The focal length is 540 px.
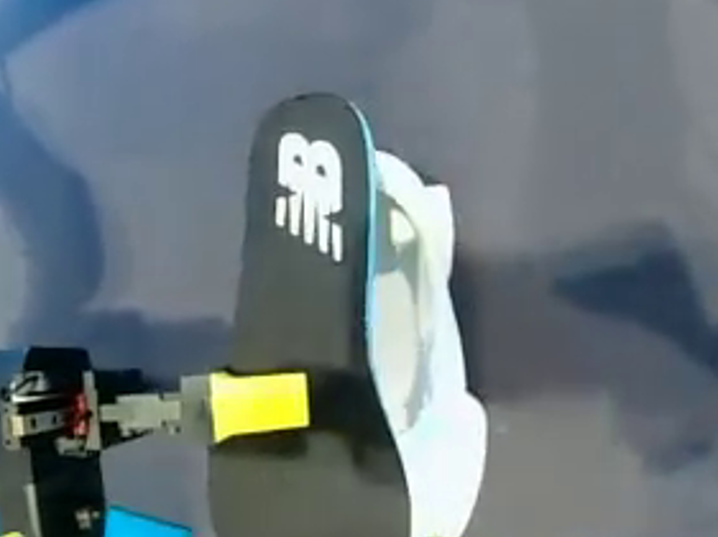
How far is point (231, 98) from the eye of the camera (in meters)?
0.463

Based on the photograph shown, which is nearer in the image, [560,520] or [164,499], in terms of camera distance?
[560,520]

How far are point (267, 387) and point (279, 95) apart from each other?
0.316 m

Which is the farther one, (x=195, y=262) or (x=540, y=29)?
(x=195, y=262)

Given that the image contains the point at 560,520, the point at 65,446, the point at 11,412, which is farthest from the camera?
the point at 560,520

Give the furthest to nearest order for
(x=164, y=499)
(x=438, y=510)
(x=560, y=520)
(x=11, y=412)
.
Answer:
(x=164, y=499), (x=560, y=520), (x=438, y=510), (x=11, y=412)

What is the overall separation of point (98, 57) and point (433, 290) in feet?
1.413

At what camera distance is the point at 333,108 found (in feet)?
0.781

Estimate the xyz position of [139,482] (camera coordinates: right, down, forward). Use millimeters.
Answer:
(-210, 209, 467)

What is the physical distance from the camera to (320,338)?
0.719ft

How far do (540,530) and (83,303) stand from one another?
476 mm

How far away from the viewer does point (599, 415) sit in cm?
38.6

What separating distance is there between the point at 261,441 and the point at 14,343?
45.1cm

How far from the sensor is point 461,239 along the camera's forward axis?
416 mm

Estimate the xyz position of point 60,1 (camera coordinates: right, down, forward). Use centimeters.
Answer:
(-32.8, -33.4, 51.6)

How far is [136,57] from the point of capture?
488 mm

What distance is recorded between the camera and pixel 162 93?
0.478 meters

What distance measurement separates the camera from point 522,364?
1.315 feet

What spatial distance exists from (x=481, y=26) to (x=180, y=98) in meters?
0.281

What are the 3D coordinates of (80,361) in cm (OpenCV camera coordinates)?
(-13.0, 4.3, 22.7)

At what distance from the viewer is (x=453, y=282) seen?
0.416 m

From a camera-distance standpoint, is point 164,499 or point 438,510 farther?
point 164,499
